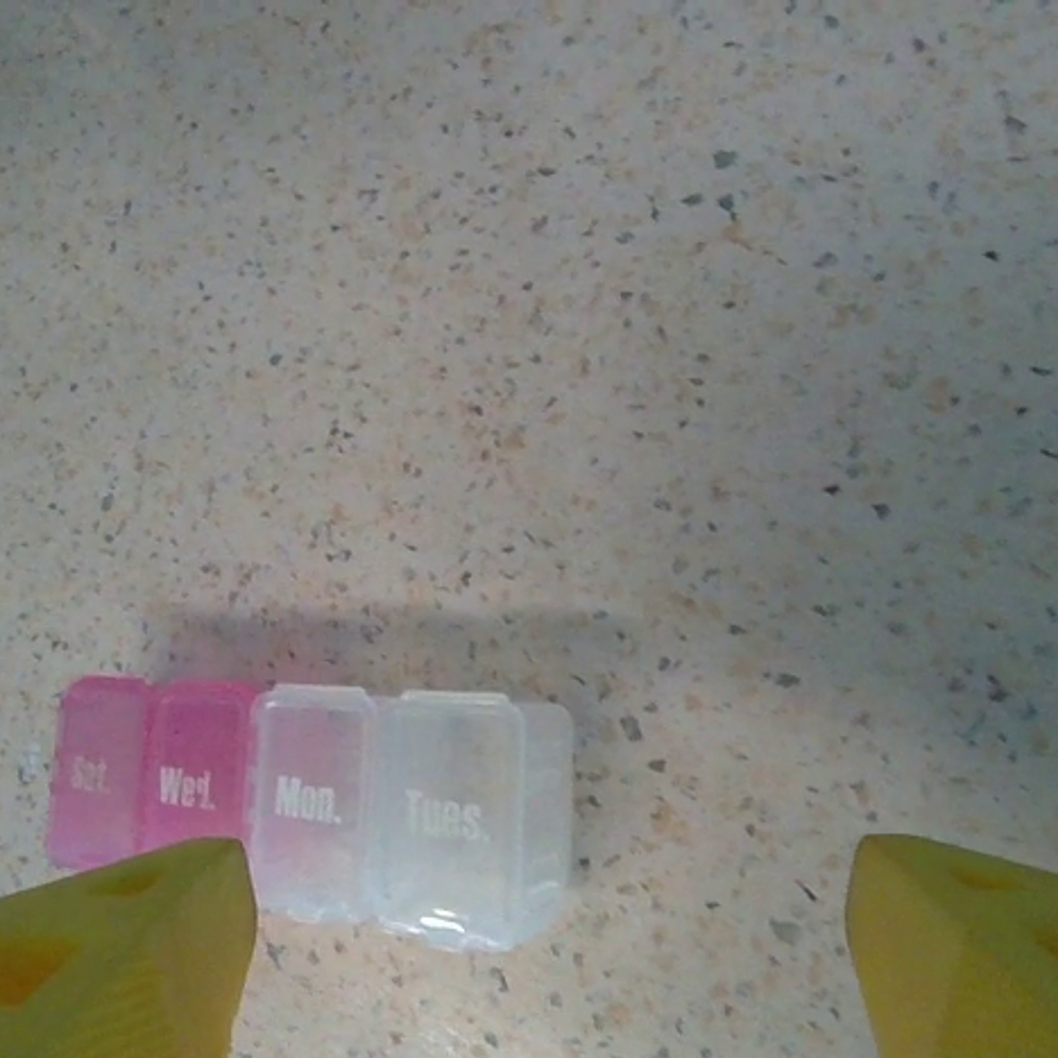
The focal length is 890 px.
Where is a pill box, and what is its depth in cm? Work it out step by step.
Location: (408, 814)
Edges: (306, 918), (317, 687)
Size in the image = sqrt((317 - 306)**2 + (918 - 687)**2) = 231 px
Real size ~ 4.1 cm
Depth = focal length * real size / size in the image = 890 * 4.1 / 231 = 15.8 cm
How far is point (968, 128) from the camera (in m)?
0.14
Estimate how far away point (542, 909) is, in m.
0.15
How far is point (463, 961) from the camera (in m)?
0.16
